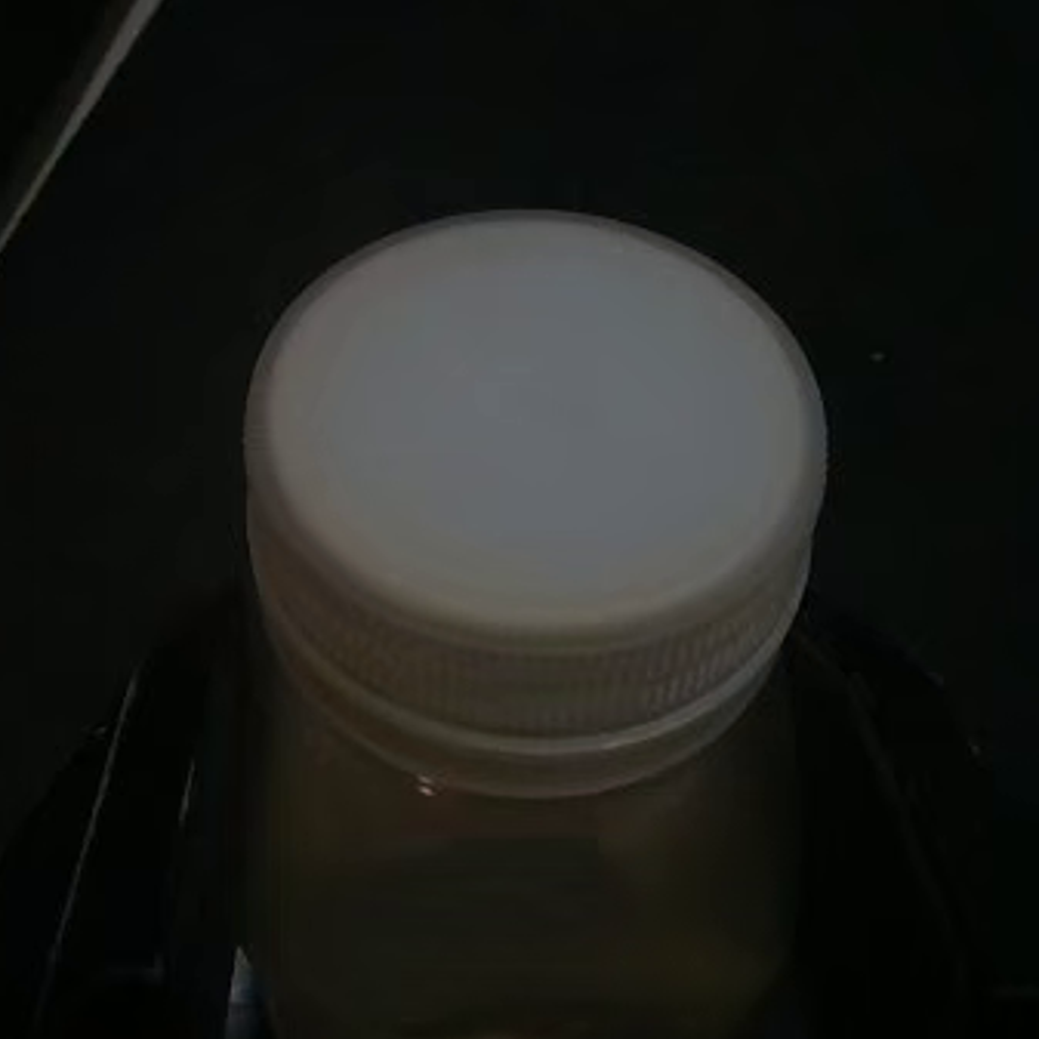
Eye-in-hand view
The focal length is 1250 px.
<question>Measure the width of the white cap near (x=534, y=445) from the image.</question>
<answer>3.3 centimetres.</answer>
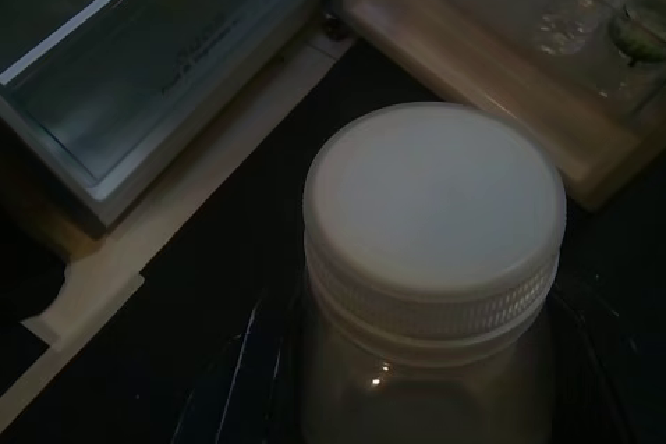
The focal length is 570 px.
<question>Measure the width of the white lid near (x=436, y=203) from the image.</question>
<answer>3.4 centimetres.</answer>
